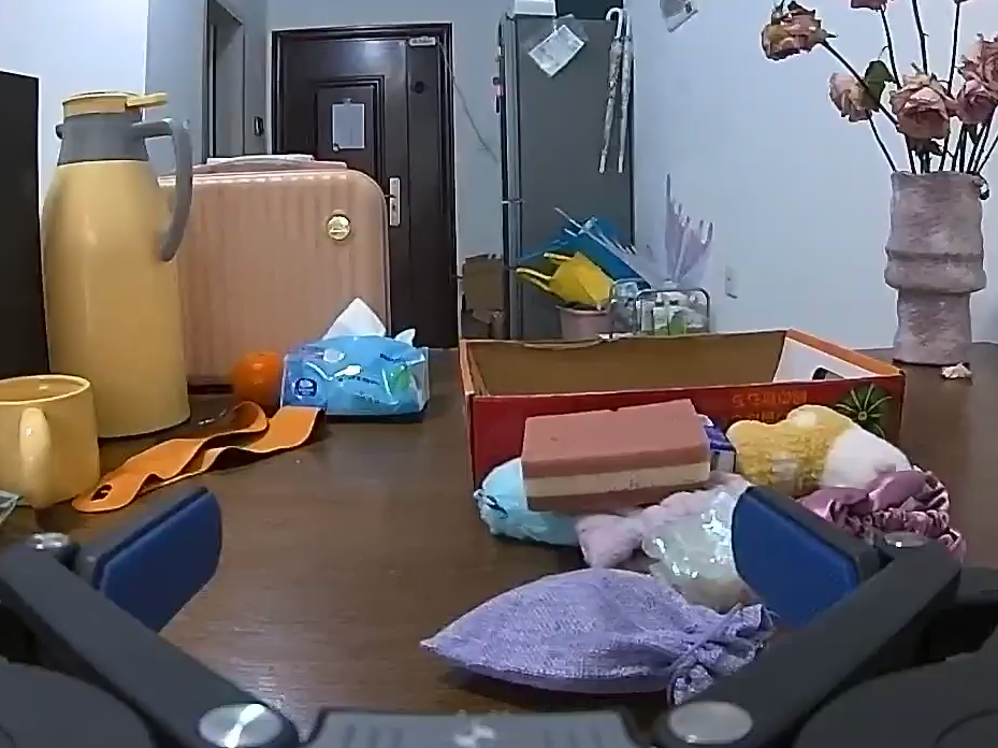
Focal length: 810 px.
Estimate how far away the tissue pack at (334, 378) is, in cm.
75.4
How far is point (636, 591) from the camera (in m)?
0.311
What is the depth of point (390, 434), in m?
0.686
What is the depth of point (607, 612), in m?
0.299
